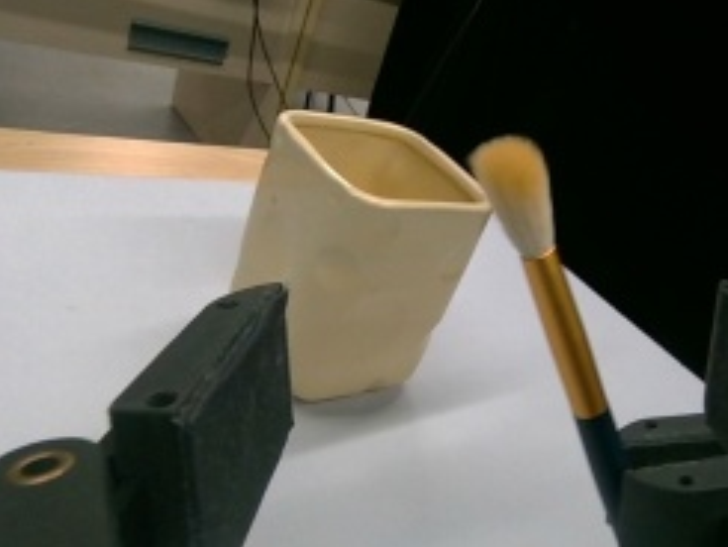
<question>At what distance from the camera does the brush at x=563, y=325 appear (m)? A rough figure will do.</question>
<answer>Approximately 0.11 m</answer>
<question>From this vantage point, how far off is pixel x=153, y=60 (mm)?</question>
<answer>Approximately 1435 mm</answer>
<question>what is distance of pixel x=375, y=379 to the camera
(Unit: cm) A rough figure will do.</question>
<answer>Approximately 30 cm</answer>
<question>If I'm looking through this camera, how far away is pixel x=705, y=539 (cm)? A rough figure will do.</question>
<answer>Approximately 12 cm</answer>
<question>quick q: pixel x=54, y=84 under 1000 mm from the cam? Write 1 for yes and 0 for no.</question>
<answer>0</answer>
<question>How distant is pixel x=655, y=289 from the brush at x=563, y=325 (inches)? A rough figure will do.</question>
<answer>Approximately 41 in</answer>
